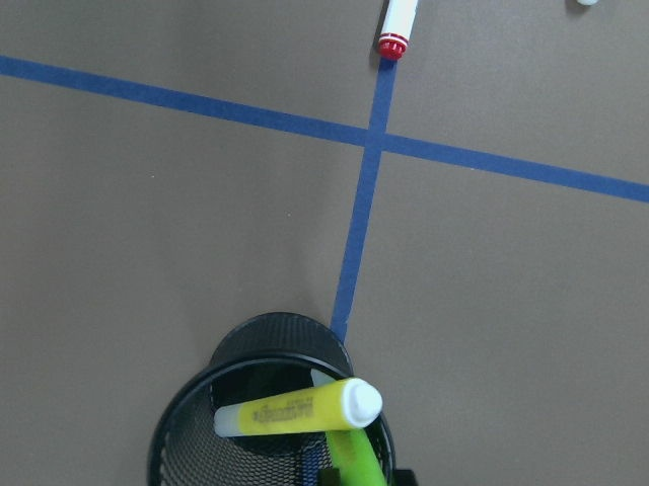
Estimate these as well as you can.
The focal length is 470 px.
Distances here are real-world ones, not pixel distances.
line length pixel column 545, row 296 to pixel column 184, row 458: 211 millimetres
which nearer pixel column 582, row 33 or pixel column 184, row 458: pixel column 184, row 458
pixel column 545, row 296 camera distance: 272 millimetres
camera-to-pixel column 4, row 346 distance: 262 millimetres
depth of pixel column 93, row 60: 258 millimetres
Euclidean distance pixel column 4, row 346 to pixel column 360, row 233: 210 millimetres
